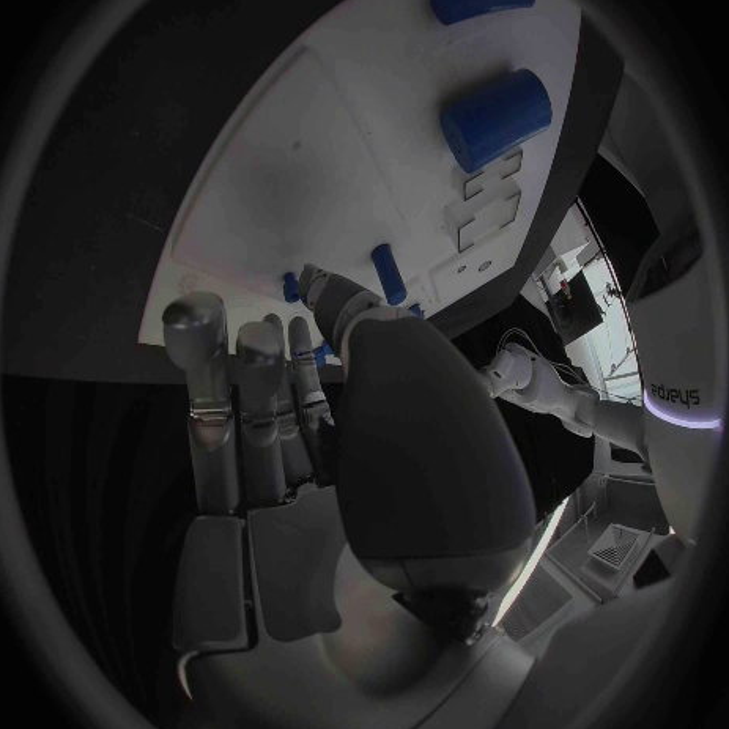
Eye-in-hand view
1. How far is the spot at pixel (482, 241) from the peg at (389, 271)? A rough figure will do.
0.14 m
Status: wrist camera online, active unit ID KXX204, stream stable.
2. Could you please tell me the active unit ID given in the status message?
Unit ID KXX204
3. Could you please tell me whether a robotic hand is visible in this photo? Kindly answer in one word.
Yes
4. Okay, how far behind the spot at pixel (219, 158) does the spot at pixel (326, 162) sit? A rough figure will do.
0.02 m
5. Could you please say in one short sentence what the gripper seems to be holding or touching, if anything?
The fingertips are close to a small blue part, though it isn't clear whether they are gripping it.
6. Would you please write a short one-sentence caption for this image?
A robotic hand reaches toward a pale work surface with several blue parts in a dim fisheye view.
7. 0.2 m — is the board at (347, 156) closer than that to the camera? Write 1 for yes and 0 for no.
1
